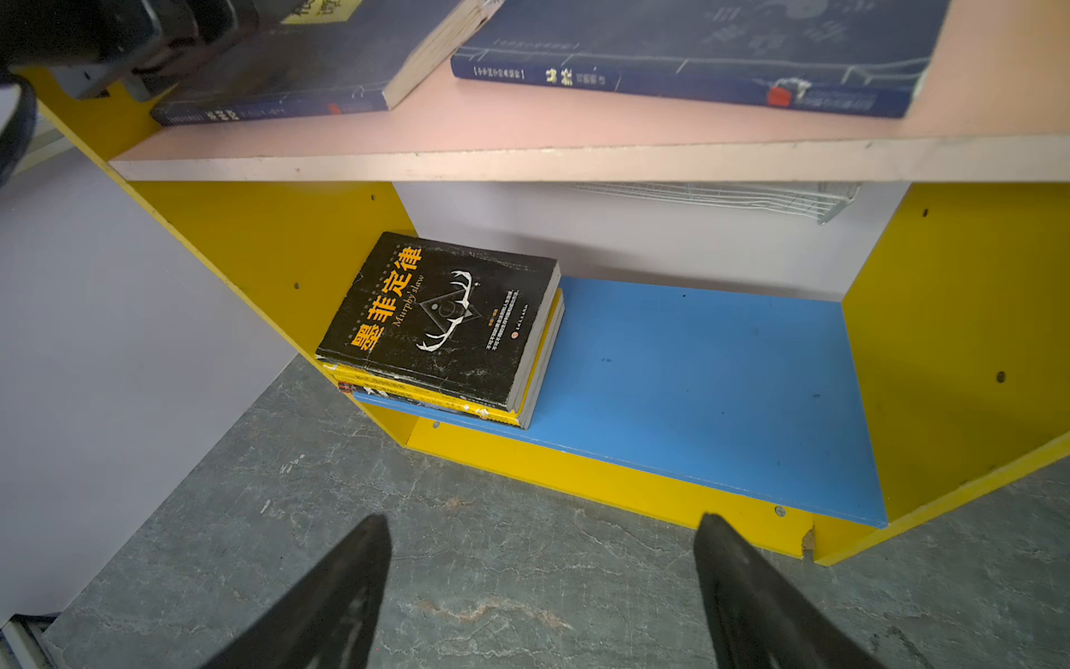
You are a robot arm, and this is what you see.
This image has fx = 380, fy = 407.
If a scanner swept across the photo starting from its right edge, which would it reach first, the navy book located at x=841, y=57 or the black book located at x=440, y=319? the navy book
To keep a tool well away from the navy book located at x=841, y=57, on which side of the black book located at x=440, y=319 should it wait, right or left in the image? left
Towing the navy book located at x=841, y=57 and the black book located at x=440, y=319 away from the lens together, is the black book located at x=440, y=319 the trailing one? no
